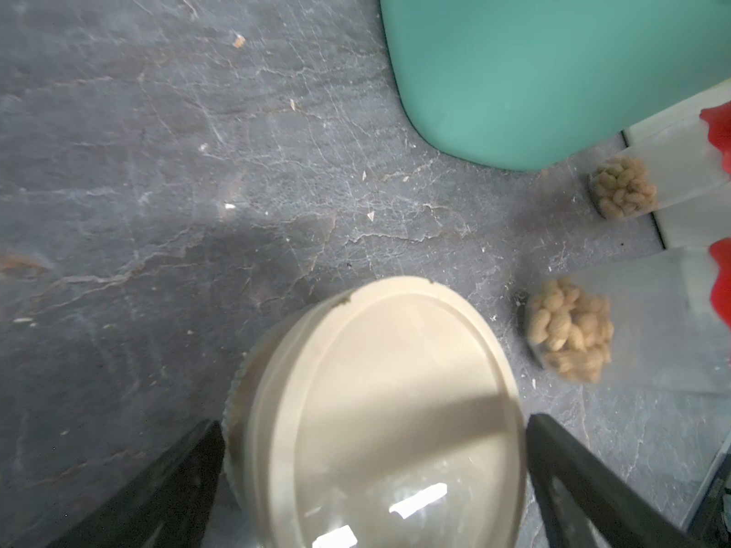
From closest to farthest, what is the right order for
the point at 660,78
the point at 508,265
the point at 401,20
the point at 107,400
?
the point at 107,400
the point at 660,78
the point at 401,20
the point at 508,265

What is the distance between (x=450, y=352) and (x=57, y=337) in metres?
0.126

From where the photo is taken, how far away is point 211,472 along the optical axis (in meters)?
0.095

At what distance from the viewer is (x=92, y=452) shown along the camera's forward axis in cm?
10.0

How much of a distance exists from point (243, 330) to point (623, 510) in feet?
0.410

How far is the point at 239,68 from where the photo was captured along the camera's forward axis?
15.6 cm

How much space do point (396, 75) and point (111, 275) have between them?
200mm

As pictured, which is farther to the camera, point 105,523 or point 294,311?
point 294,311

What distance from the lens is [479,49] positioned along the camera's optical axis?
159mm

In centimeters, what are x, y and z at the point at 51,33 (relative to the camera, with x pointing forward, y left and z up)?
(11.9, 12.2, 8.8)

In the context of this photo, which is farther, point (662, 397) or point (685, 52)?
point (662, 397)

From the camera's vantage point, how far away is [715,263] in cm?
15.7

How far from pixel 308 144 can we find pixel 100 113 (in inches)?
3.43

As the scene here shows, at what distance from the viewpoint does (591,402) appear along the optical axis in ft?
0.826

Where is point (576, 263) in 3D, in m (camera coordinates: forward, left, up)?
(0.296, -0.208, 0.010)

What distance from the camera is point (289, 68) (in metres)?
0.173

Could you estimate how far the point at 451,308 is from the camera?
0.093 meters

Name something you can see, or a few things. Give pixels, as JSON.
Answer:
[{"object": "beige-lidded clear jar", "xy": [383, 361]}]
